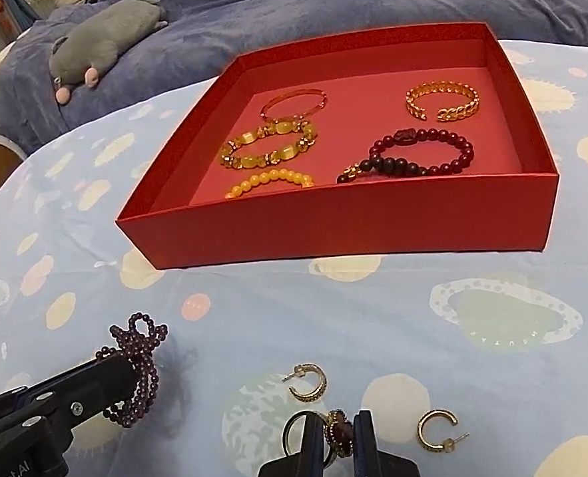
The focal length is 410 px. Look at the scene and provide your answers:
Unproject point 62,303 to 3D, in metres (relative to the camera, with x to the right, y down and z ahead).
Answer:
(-0.186, 0.042, 0.291)

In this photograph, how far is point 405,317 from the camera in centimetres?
18.7

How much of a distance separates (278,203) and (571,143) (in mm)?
208

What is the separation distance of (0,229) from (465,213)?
1.877 ft

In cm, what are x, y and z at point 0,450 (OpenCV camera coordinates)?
(-7.9, 4.8, 7.7)

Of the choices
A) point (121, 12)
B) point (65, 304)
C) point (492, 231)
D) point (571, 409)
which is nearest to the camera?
point (571, 409)

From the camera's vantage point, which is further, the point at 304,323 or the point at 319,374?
the point at 304,323

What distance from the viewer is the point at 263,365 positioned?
19.4cm

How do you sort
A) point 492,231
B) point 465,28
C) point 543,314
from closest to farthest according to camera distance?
point 543,314 → point 492,231 → point 465,28

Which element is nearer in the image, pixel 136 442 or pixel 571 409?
pixel 571 409

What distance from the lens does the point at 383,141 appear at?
283mm

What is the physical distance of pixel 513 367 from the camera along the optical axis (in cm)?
15.1

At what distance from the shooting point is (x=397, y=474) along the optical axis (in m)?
0.081

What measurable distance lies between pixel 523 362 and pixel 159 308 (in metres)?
0.205

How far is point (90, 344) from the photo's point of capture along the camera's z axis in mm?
247

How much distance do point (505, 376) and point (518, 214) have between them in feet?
0.248

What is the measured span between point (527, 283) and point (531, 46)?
332 mm

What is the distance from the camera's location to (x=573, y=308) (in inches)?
6.27

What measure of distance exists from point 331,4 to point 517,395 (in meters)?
0.897

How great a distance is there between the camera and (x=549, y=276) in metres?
0.175

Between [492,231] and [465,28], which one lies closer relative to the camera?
[492,231]

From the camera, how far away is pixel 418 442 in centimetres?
14.4

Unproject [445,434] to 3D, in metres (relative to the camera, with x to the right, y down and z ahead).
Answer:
(0.060, 0.077, 0.142)
